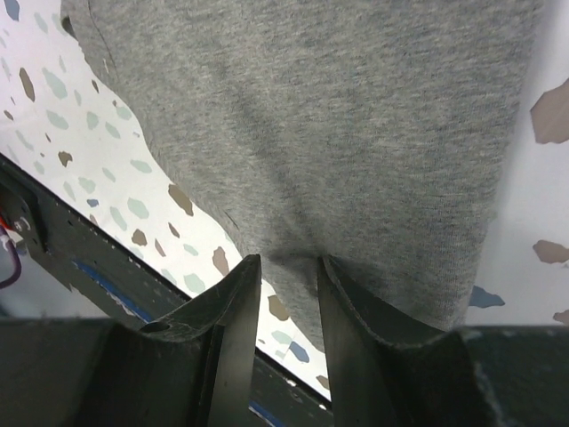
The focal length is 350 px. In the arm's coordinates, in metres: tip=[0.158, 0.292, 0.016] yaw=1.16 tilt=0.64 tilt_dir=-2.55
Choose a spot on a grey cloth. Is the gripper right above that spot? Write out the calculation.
Grey cloth: pixel (339, 128)
Going straight down, the gripper lands at: (298, 251)
Error right in the picture ~ 0.016 m
Error up in the picture ~ 0.058 m
Picture right, in the arm's axes = (cos(yaw), sin(yaw)) = (cos(1.16), sin(1.16)) = (0.399, 0.917)
Picture up, in the arm's axes = (-sin(yaw), cos(yaw)) = (-0.917, 0.399)
Move = error right * picture right + error up * picture up = 0.016 * (0.399, 0.917) + 0.058 * (-0.917, 0.399) = (-0.047, 0.038) m
New position = tip + move = (0.158, 0.292) + (-0.047, 0.038) = (0.111, 0.330) m
Distance to move = sqrt((-0.047)**2 + 0.038**2) = 0.060 m
Lined up (within 0.02 m)? 0.060 >= 0.02, so no
